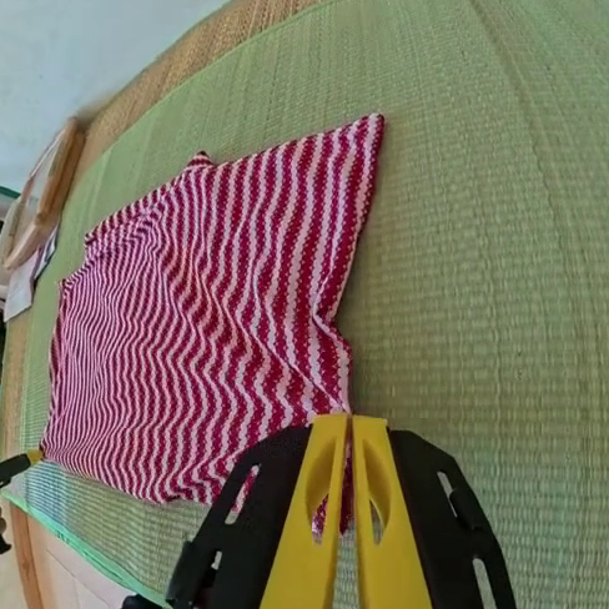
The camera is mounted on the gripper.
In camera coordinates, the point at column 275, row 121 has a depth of 32.3 centimetres.
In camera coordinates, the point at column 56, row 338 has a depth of 49.6 centimetres.
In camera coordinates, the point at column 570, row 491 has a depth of 11.2 centimetres.
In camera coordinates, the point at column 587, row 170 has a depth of 15.9 centimetres.
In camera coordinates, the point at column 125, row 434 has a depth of 29.4 centimetres.
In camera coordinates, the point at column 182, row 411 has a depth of 25.5 centimetres.
